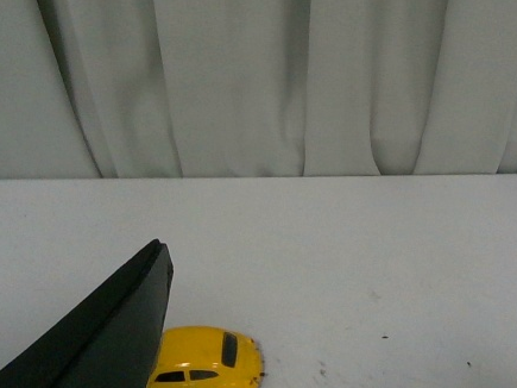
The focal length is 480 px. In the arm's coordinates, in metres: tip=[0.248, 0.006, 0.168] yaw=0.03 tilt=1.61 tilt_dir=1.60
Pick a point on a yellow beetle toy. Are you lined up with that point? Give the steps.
Yellow beetle toy: at (205, 367)
Going straight down, the gripper lands: below the picture
Error right in the picture ≈ -0.074 m
Error up in the picture ≈ 0.120 m
Picture right, in the arm's axes = (cos(yaw), sin(yaw)) = (cos(0.03), sin(0.03)) = (1.000, 0.030)
Picture up, in the arm's axes = (-sin(yaw), cos(yaw)) = (-0.030, 1.000)
Move = error right × picture right + error up × picture up = -0.074 × (1.000, 0.030) + 0.120 × (-0.030, 1.000) = (-0.078, 0.118) m
Target = tip + move = (0.248, 0.006) + (-0.078, 0.118) = (0.170, 0.124) m
Distance to move = √((-0.078)² + 0.118²) = 0.141 m
Lined up (within 0.02 m)? 0.141 ≥ 0.02, so no
